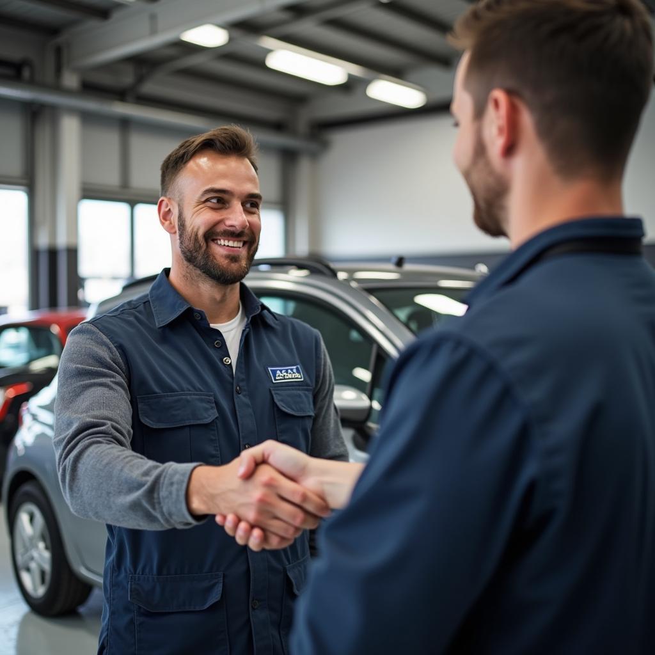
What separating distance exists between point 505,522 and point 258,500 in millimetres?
719

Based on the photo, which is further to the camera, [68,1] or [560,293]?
[68,1]

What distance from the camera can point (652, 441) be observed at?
2.66 feet

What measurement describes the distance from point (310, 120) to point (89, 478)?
572 inches

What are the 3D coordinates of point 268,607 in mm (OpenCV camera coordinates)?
(-134, 632, 1814)

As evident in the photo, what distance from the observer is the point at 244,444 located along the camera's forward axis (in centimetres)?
187

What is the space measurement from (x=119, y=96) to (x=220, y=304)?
1144 centimetres

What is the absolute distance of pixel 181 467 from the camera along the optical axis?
58.7 inches

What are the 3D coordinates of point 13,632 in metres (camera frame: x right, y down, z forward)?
(-1.44, 1.40, 3.68)

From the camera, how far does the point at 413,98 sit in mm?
12922

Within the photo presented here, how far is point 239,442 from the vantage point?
1873 millimetres

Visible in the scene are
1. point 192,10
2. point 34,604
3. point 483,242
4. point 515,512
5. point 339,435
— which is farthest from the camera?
point 483,242

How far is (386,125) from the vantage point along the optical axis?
1452 cm

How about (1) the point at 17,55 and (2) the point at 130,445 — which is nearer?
(2) the point at 130,445

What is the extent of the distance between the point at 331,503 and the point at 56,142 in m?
11.2

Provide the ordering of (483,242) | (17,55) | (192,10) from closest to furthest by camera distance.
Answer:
(192,10)
(17,55)
(483,242)

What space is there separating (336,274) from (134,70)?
34.5 feet

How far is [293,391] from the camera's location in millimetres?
1993

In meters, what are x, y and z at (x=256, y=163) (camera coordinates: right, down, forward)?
(-0.20, -0.46, 2.24)

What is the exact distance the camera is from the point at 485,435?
2.54 feet

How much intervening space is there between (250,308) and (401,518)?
4.41ft

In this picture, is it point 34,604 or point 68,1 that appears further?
point 68,1

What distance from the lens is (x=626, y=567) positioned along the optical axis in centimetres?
80
